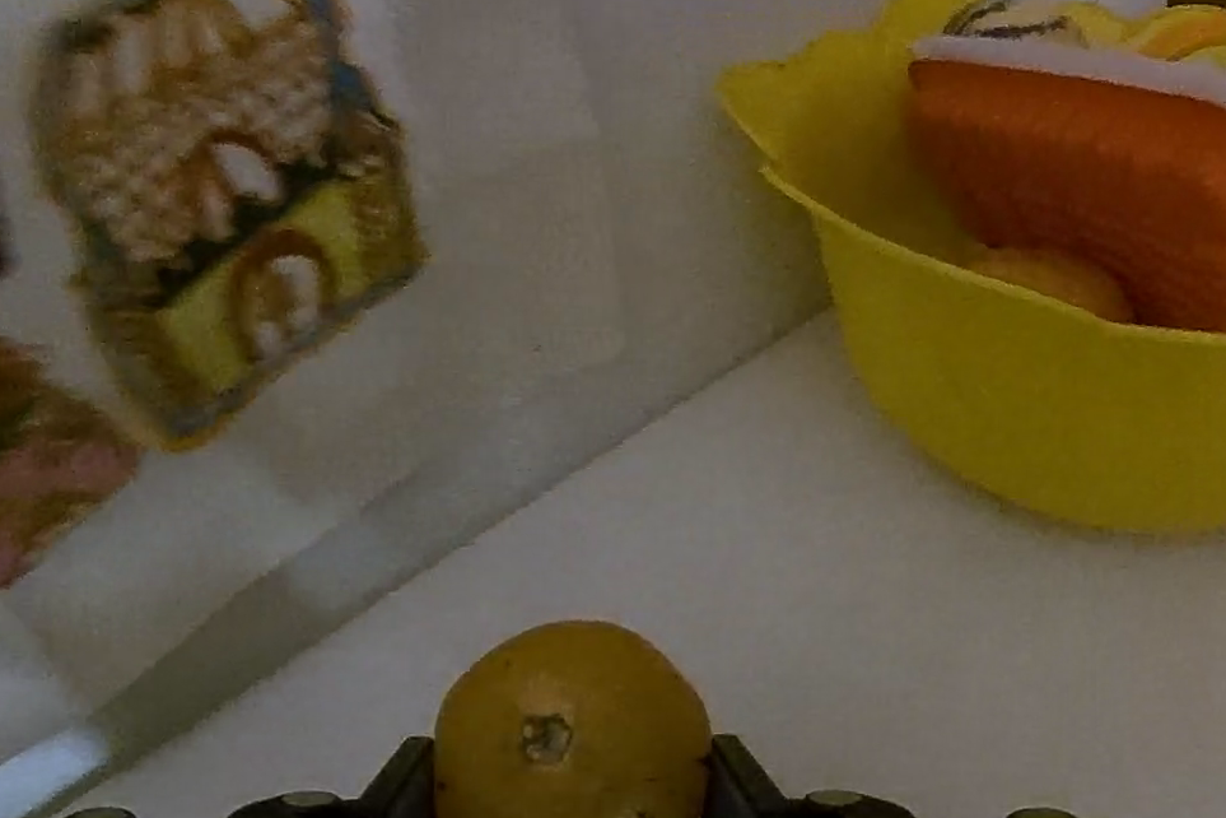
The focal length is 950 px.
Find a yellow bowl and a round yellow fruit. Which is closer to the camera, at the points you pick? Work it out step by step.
Yellow bowl: at (1081, 419), depth ≈ 18.6 cm
Round yellow fruit: at (572, 742), depth ≈ 13.2 cm
Compare the depths: 13.2 < 18.6
Answer: round yellow fruit
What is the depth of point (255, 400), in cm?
21.5
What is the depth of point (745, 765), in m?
0.125
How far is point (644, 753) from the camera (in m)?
0.132
